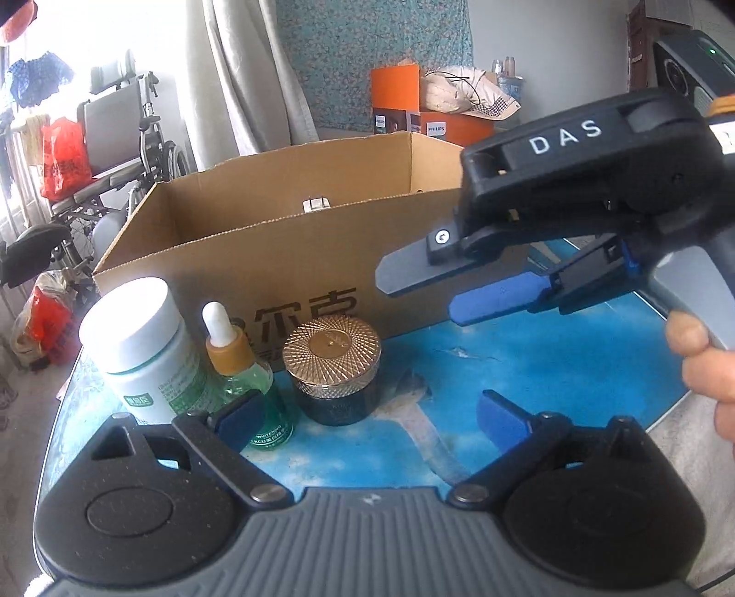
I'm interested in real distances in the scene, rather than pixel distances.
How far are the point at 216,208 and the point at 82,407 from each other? 25.6cm.
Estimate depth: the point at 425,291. 24.6cm.
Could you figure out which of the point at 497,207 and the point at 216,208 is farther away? The point at 216,208.
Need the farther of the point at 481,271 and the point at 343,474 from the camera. The point at 481,271.
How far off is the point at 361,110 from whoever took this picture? 185.2cm.
